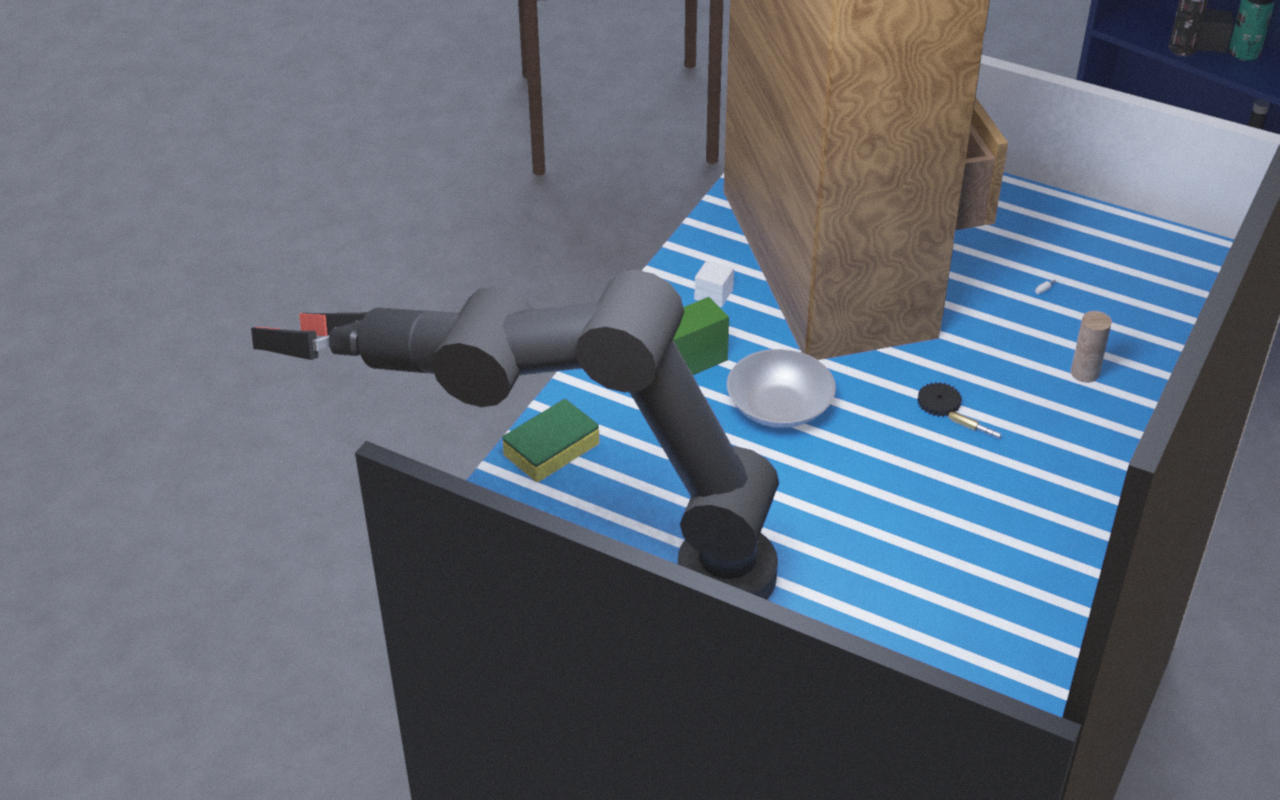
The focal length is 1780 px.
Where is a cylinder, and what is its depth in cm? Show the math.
Position in the image: (1091, 346)
Opposite edges: (1082, 381), (1099, 312)
Apparent size = sqrt((1099 - 1082)^2 + (381 - 312)^2) = 71 px
Physical size ≈ 8.9 cm
Distance from the camera = focal length * physical size / apparent size = 1780 * 8.9 / 71 = 223.1 cm
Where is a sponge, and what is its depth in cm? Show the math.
Position in the image: (551, 440)
Opposite edges: (513, 463), (588, 416)
Apparent size = sqrt((588 - 513)^2 + (463 - 416)^2) = 89 px
Physical size ≈ 10.4 cm
Distance from the camera = focal length * physical size / apparent size = 1780 * 10.4 / 89 = 208.0 cm
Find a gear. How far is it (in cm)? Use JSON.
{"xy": [939, 399], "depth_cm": 211.0}
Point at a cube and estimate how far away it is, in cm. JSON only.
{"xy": [714, 282], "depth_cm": 222.5}
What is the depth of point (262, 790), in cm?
272.6
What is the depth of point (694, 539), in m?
1.828
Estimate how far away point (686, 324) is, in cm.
211.6
